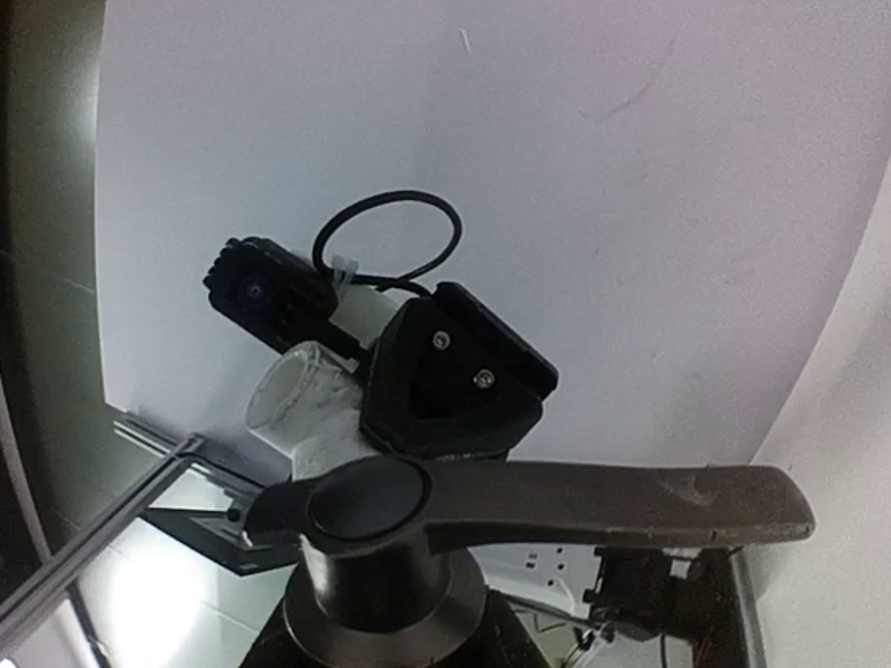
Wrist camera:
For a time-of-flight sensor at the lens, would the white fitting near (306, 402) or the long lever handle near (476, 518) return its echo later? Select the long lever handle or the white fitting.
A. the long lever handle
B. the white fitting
B
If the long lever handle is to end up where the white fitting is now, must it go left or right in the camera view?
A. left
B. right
A
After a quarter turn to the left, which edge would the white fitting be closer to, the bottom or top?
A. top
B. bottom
B
